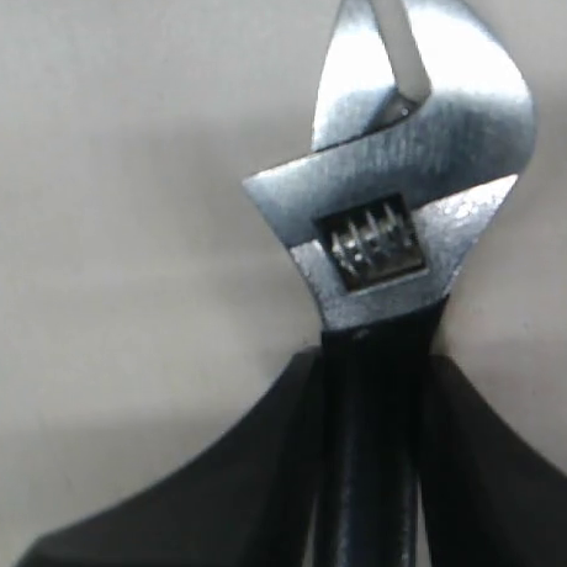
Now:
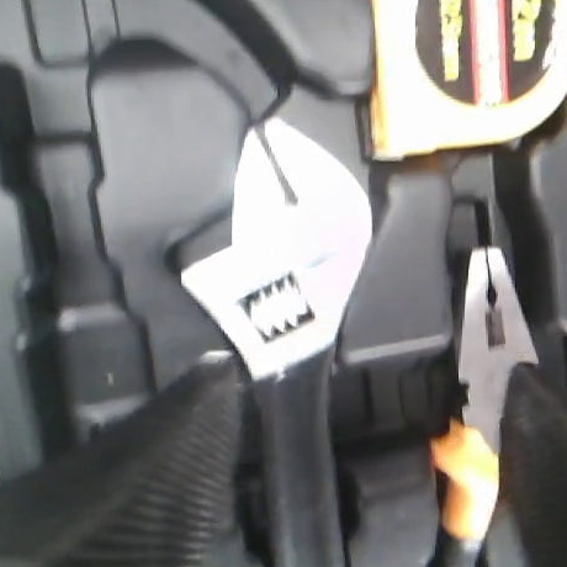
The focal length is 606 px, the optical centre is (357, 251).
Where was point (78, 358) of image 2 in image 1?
out of view
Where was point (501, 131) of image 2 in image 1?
out of view
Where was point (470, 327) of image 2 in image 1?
out of view
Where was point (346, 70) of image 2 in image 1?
out of view
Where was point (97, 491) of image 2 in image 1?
on the gripper
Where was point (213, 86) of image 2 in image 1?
out of view
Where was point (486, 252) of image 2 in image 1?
out of view
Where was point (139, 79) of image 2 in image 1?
out of view
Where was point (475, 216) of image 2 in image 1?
out of view
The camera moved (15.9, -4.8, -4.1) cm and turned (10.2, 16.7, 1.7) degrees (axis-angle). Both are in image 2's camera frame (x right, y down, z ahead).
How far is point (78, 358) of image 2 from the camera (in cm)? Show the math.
Match in image 1: out of view, so can't triangulate
Estimated depth ~ 15.7 cm
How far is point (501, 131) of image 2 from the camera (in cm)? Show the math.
Match in image 1: out of view, so can't triangulate
Estimated depth ~ 17.5 cm
